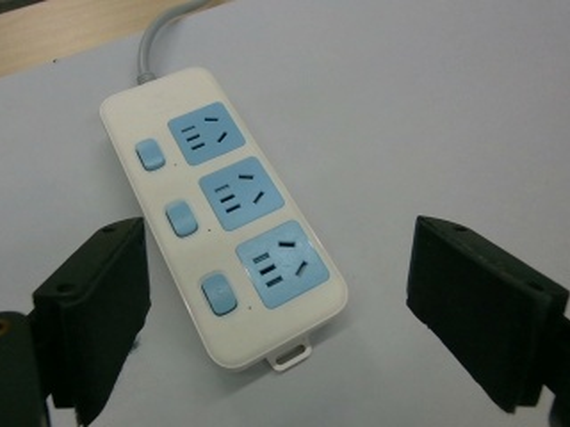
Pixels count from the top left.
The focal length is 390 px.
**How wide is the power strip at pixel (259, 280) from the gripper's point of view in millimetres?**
69 millimetres

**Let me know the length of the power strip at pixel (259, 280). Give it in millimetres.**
175 millimetres

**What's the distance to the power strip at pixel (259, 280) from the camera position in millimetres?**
179 millimetres

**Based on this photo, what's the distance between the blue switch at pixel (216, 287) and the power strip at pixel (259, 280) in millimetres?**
20 millimetres

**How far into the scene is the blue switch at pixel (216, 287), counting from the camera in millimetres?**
175 millimetres

